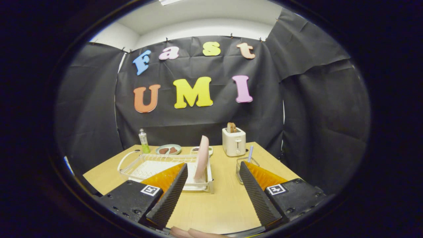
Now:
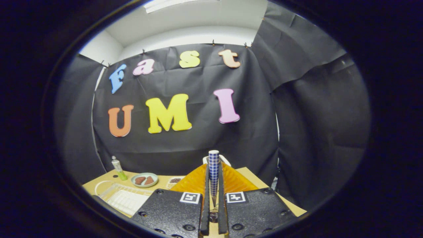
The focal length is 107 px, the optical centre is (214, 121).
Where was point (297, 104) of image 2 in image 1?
[300, 93]
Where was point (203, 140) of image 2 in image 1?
[221, 115]
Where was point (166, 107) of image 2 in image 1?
[192, 87]
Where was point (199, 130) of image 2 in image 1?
[219, 106]
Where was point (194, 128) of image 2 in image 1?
[215, 105]
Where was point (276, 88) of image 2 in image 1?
[284, 79]
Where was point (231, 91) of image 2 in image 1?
[247, 77]
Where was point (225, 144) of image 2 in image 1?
[239, 121]
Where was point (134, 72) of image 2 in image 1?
[160, 57]
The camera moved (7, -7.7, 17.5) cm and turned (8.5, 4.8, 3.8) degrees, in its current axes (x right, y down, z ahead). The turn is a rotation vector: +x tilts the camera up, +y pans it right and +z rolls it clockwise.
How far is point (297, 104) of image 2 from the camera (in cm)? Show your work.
In image 1: (300, 93)
Lens distortion: too large to triangulate
Depth: about 56.0 cm
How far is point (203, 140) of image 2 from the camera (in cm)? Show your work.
In image 1: (221, 115)
Lens distortion: small
Without the rotation = (221, 115) rotated by (-8.5, -4.8, -3.8) degrees = (212, 131)
Disparity in x = 212 - 203 = 9 px, too small to triangulate
Depth: about 76.7 cm
